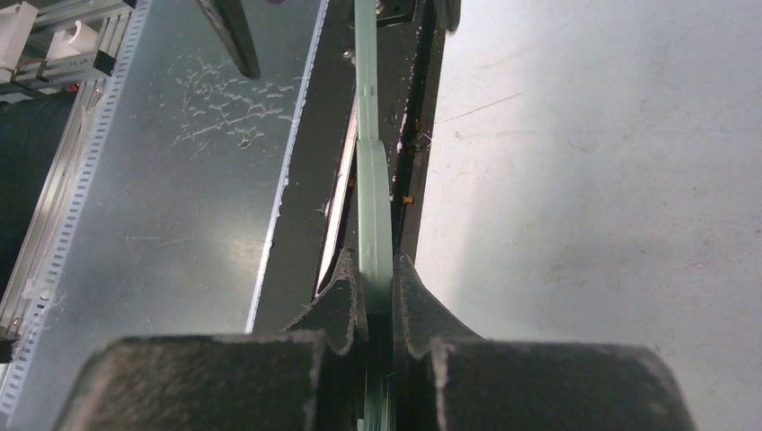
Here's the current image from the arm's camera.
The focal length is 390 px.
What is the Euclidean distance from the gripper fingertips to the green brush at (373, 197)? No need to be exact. Around 4cm.
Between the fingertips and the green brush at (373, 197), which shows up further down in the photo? The fingertips.
